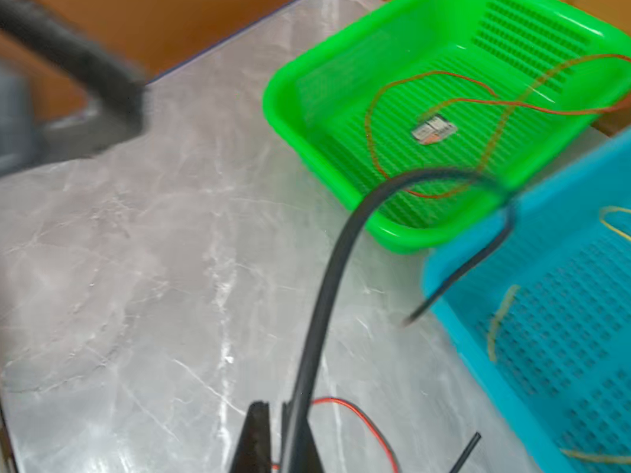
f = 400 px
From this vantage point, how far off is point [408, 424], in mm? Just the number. 375
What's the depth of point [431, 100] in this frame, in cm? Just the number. 54.8
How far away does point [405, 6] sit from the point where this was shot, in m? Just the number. 0.507
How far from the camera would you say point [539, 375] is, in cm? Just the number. 38.8
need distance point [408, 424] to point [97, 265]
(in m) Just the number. 0.365
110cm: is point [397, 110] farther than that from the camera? no
